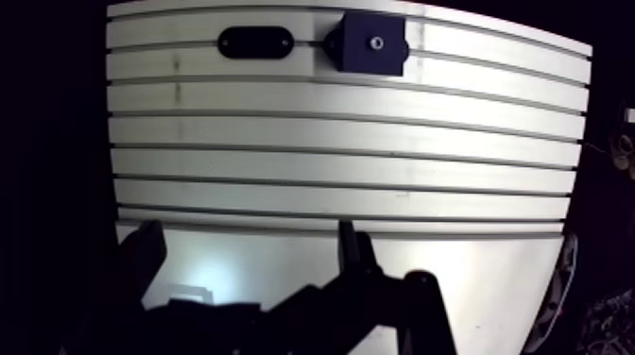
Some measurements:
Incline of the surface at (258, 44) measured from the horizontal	3 deg
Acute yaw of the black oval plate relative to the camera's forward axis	83 deg
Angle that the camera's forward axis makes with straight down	15 deg
